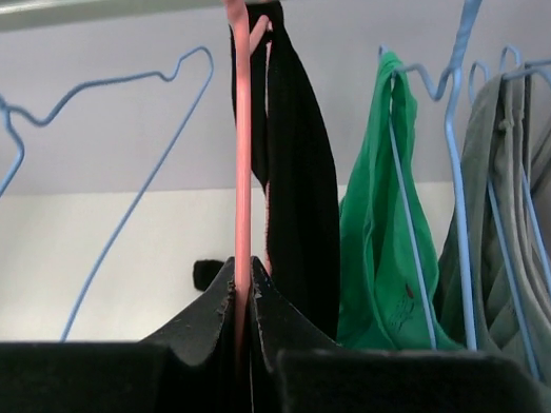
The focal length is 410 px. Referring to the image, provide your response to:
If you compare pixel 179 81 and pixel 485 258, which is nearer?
pixel 485 258

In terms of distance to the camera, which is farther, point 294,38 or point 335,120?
point 335,120

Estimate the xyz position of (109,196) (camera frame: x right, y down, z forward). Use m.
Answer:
(-0.316, -0.019, 0.766)

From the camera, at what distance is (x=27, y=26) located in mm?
176

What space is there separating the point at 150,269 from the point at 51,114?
0.922 ft

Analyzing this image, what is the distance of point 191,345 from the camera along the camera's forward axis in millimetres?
74

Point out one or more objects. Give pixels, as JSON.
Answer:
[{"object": "empty blue hanger", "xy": [114, 81]}]

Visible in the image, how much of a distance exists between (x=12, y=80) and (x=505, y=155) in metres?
0.627

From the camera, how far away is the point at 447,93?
57.6cm

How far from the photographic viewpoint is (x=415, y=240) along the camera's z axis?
1.122ft

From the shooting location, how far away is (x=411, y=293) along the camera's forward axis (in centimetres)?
35.1

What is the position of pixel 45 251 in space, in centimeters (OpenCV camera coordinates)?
(-40.4, 7.9, 70.0)

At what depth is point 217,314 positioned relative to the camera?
92mm

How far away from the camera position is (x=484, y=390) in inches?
1.28

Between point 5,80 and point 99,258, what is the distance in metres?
0.301

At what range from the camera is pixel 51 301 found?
2.086 ft

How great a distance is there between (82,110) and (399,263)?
0.515 meters

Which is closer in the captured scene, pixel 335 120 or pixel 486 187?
pixel 486 187
